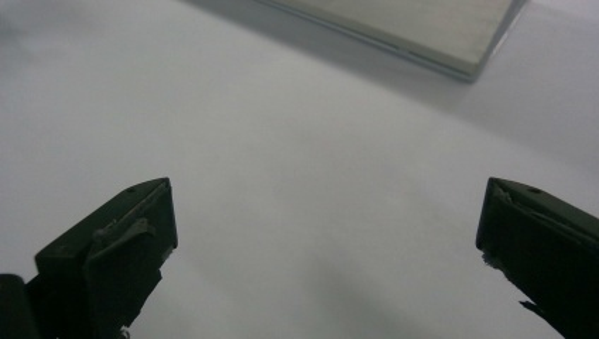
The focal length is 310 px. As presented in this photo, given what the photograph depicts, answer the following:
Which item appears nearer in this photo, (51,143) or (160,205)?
(160,205)

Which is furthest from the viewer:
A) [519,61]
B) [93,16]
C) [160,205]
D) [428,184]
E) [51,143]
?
[93,16]

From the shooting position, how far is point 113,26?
0.30m

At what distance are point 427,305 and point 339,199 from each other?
69 millimetres

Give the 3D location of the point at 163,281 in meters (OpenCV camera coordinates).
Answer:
(-0.069, 0.057, 0.156)

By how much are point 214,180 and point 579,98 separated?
260 mm

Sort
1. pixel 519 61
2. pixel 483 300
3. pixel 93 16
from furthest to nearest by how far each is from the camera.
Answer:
pixel 93 16
pixel 519 61
pixel 483 300

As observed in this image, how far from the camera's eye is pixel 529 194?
0.250 ft

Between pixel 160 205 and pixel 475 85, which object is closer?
pixel 160 205

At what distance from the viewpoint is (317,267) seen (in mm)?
157

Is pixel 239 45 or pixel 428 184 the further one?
pixel 239 45

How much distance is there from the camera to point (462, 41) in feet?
0.78

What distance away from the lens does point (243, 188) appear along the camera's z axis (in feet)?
0.61

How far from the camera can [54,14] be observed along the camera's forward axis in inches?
12.22

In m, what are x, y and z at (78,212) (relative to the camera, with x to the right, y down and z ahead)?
(-0.130, 0.026, 0.180)

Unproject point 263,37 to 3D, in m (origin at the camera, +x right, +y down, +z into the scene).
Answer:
(-0.032, -0.119, 0.277)

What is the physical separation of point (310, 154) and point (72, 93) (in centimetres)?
19.7

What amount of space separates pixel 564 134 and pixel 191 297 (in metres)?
0.25

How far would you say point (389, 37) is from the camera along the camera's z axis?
24.9 cm

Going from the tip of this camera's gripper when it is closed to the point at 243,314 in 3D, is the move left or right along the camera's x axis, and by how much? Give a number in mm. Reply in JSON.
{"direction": "left", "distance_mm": 35}

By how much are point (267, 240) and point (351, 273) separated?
0.05 m

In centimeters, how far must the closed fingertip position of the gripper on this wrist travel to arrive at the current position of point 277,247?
6.6

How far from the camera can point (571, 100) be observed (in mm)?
215

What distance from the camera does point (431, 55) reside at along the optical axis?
23.5 centimetres

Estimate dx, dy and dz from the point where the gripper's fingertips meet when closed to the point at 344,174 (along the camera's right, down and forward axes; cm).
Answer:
(1.9, -0.3, 7.7)

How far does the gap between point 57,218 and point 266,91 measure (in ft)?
0.52

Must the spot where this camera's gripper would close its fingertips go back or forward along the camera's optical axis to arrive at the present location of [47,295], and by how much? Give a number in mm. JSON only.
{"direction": "back", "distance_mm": 57}
